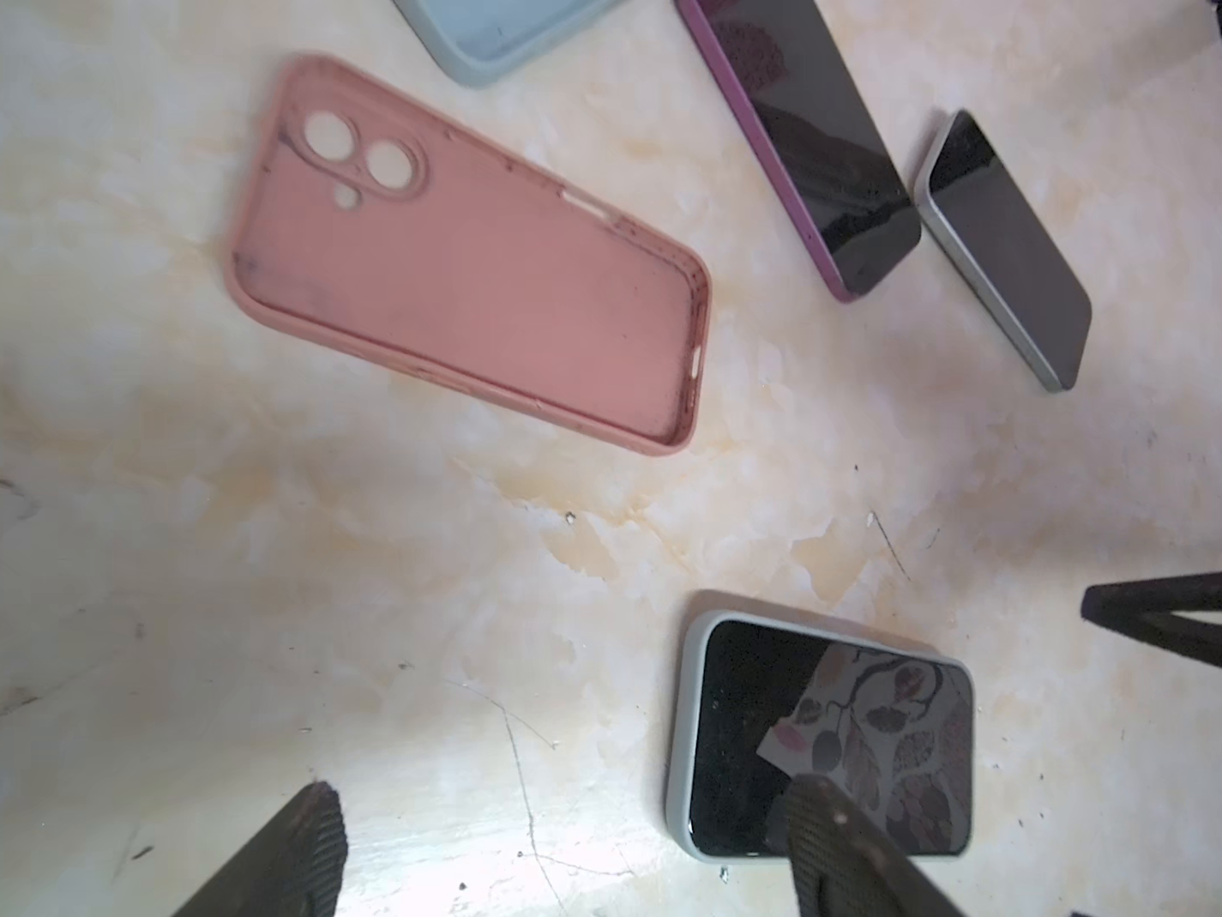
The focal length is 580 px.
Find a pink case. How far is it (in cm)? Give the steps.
Position in the image: (480, 280)
Opposite edges: (252, 175), (705, 333)
Size in the image = sqrt((705 - 252)^2 + (333 - 175)^2) = 480 px
Real size ≈ 15.4 cm
Distance from the camera = focal length * real size / size in the image = 580 * 15.4 / 480 = 18.6 cm
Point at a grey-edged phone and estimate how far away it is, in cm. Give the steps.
Position in the image: (978, 216)
Opposite edges: (932, 145), (1079, 366)
Size in the image = sqrt((1079 - 932)^2 + (366 - 145)^2) = 265 px
Real size ≈ 14.8 cm
Distance from the camera = focal length * real size / size in the image = 580 * 14.8 / 265 = 32.4 cm
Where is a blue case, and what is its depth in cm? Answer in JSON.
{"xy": [480, 37], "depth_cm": 19.2}
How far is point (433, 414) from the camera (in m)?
0.173
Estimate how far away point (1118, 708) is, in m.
0.311
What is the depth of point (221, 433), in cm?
14.9
